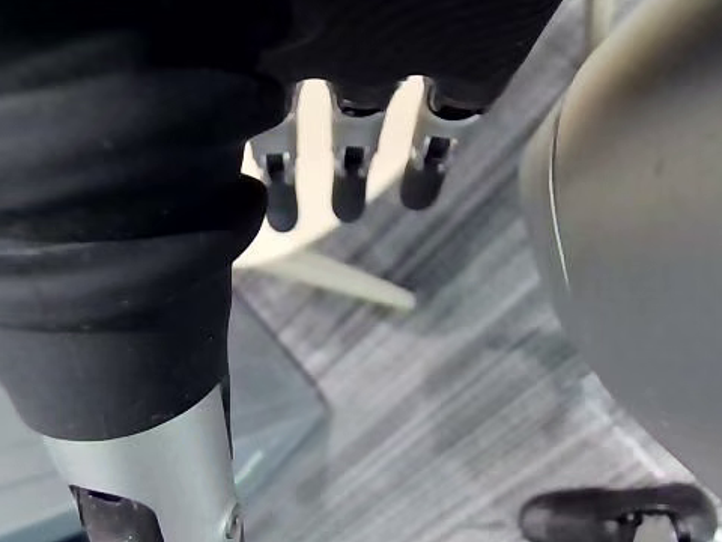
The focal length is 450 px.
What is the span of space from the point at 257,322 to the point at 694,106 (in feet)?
2.194

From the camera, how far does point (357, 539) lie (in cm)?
69.0

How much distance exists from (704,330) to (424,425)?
0.552 meters

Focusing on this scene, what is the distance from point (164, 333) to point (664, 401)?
0.561 ft

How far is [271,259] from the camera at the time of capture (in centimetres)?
25.2

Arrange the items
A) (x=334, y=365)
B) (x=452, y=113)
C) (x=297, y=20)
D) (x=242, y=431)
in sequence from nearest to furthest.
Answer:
(x=297, y=20)
(x=452, y=113)
(x=242, y=431)
(x=334, y=365)

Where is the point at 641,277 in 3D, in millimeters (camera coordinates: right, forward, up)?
(91, 155, -2)

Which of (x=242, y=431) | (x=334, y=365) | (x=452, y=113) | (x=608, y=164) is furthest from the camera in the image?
(x=334, y=365)

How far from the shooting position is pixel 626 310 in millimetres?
165

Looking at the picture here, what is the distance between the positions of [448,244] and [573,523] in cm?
37.3

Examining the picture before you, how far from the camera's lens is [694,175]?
13.4 cm

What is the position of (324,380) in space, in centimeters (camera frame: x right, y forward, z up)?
(-5.9, 71.1, -17.2)

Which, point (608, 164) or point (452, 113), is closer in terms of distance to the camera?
point (452, 113)

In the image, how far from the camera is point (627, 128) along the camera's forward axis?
154 mm

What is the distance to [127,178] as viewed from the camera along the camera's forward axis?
0.047m

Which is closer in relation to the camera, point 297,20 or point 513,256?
point 297,20

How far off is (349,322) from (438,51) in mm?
633

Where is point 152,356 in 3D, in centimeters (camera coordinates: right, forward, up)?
(-3.0, 6.3, -1.2)

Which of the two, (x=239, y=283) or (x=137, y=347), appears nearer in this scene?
(x=137, y=347)

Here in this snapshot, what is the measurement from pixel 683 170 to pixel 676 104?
20 mm

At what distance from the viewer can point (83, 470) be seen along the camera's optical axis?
6.8 centimetres

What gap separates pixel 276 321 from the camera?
29.21 inches

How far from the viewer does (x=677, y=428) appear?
16.5cm
